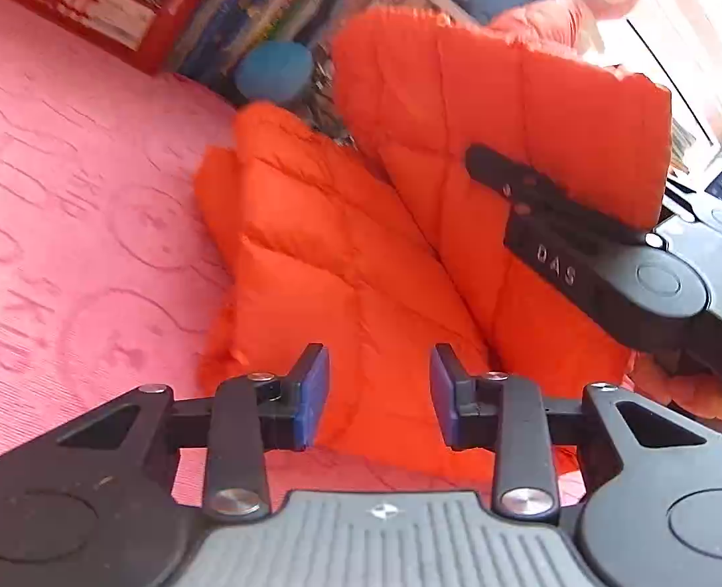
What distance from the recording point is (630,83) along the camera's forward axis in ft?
0.511

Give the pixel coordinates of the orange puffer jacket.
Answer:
[360,232]

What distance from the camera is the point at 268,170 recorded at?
9.06 inches

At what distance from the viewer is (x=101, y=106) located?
310 millimetres

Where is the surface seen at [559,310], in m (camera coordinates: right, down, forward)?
(0.083, 0.008, 0.197)

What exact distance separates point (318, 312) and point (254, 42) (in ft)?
1.225

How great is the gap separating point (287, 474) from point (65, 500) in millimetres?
148

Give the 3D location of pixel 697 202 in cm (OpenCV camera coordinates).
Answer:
(17.5, -4.3, 21.2)

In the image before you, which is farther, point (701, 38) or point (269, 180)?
point (701, 38)

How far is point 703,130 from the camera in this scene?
2.849ft

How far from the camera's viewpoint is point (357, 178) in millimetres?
262

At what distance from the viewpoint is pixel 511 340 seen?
0.224 m

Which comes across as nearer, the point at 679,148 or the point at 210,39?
the point at 210,39

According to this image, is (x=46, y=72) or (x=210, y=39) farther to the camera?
(x=210, y=39)

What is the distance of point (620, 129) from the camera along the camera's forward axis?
0.165m

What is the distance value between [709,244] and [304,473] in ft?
0.670

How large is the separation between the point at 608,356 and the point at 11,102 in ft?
1.147

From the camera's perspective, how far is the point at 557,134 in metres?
0.185
